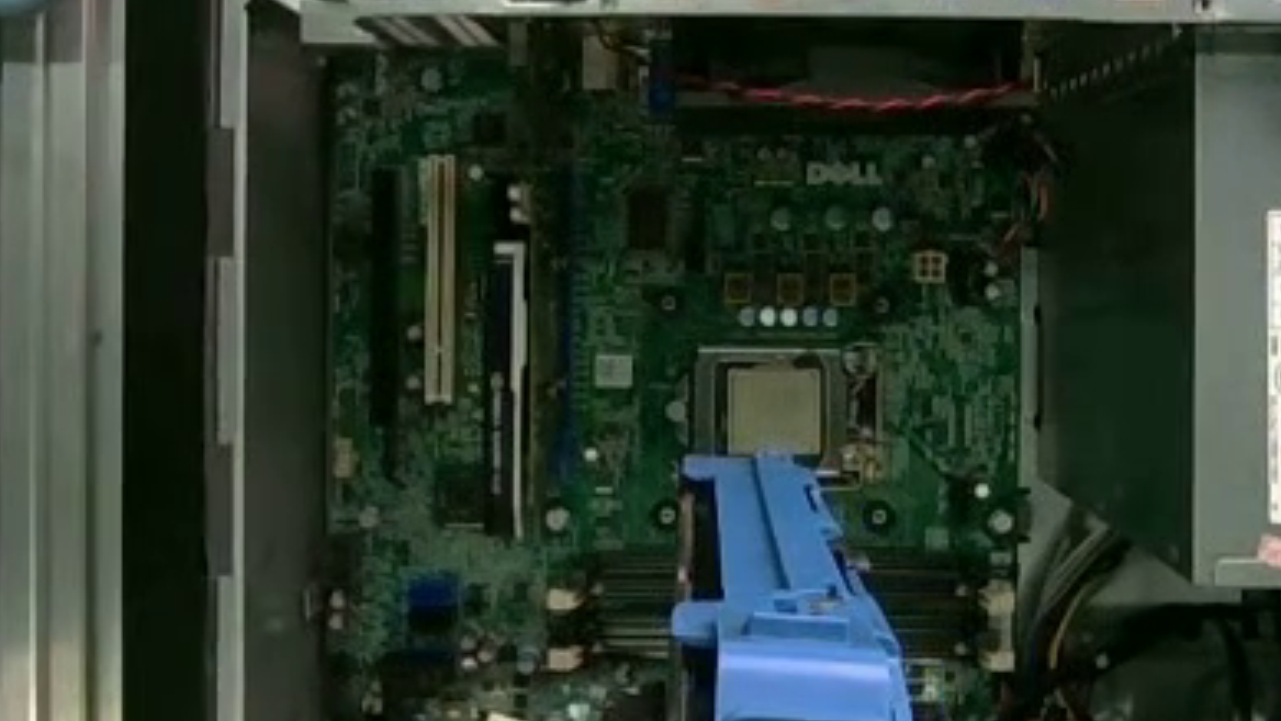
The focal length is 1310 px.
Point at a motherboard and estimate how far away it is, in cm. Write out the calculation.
Location: (594, 284)
Edges: (334, 399), (1023, 405)
Size in the image = sqrt((1023 - 334)**2 + (405 - 399)**2) = 689 px
True size ~ 24.2 cm
Depth = focal length * true size / size in the image = 1310 * 24.2 / 689 = 46.0 cm
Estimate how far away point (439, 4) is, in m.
0.304
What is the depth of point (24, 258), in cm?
47.5
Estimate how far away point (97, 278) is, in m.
0.475
